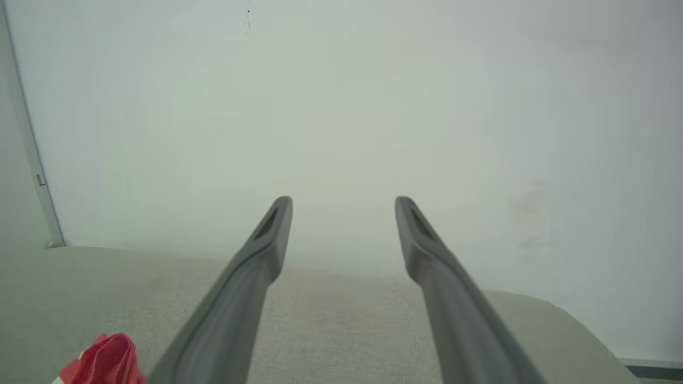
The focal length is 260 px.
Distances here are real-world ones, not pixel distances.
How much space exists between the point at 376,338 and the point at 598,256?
58.9 cm

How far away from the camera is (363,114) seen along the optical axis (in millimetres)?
590

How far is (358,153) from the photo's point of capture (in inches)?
24.05

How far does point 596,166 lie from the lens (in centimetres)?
52.3

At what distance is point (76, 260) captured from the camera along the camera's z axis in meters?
0.519

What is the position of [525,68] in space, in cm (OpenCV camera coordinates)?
(37.8, -24.0, 51.2)

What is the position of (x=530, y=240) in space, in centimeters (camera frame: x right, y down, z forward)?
(43.8, 12.1, 58.1)

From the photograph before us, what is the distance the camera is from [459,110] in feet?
1.811

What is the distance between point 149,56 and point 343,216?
0.649 m

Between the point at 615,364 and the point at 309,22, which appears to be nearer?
the point at 615,364

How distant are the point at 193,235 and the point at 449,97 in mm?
762

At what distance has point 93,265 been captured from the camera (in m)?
0.500

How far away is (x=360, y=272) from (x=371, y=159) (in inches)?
11.62

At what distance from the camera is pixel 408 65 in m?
0.552

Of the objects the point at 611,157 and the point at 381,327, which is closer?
the point at 381,327

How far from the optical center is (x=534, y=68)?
51.0cm

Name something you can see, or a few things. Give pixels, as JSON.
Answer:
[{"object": "garment", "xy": [104, 360]}]

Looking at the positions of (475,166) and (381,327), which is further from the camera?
(475,166)
